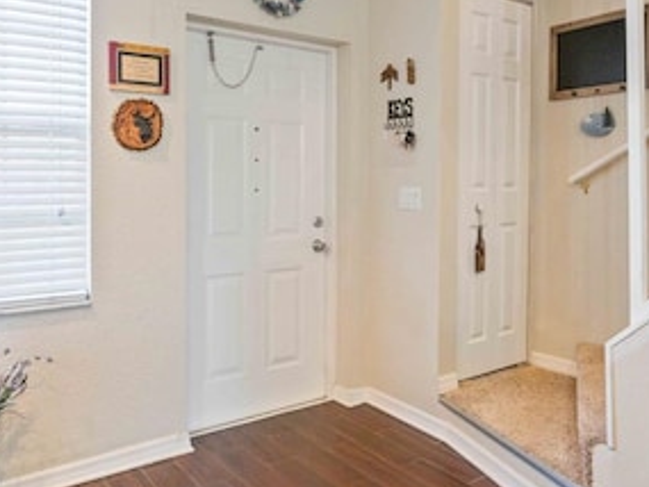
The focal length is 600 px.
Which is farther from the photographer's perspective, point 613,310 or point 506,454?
point 613,310

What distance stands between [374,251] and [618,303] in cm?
133

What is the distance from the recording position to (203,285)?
317 cm

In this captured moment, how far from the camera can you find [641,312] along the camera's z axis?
1.90m

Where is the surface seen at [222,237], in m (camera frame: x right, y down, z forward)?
(-0.53, -0.05, 3.19)

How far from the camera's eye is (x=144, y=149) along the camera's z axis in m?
2.71

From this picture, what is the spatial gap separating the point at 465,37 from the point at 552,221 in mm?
1183

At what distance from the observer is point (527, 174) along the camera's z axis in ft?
11.2

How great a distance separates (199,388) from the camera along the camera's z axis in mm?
3200

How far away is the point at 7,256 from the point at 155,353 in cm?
77

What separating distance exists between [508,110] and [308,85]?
115 cm

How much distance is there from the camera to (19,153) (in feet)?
8.08

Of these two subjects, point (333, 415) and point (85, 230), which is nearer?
point (85, 230)

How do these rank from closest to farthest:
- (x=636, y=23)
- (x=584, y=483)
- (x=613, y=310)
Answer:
(x=636, y=23) < (x=584, y=483) < (x=613, y=310)

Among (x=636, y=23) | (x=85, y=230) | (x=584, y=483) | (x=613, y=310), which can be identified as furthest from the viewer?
(x=613, y=310)

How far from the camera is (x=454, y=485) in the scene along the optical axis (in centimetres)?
264

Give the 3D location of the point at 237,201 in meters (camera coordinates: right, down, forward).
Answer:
(-0.45, -0.24, 3.21)

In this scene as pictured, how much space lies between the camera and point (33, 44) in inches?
95.7

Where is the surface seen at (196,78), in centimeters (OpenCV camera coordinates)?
(-65, -86, 301)

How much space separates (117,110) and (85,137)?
7.1 inches

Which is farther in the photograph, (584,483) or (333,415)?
(333,415)

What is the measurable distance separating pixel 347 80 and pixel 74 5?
1.50 meters

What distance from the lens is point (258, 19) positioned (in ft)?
9.77
